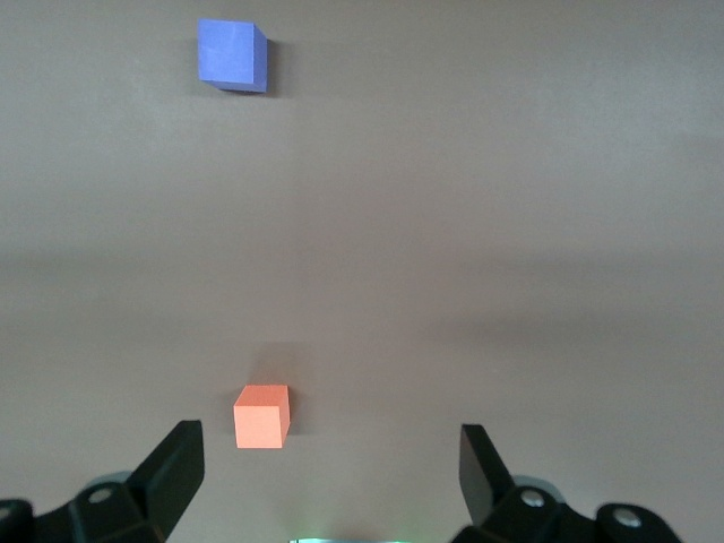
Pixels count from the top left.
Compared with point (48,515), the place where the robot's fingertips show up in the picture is higher.
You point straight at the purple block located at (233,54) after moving 12.5 centimetres left and 25.5 centimetres up.
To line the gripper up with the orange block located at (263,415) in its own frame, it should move 11.8 centimetres left and 17.2 centimetres down.
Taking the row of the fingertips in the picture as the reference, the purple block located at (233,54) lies above it.
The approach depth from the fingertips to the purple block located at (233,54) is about 32.9 centimetres.
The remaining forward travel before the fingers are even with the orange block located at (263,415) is 38.8 centimetres.
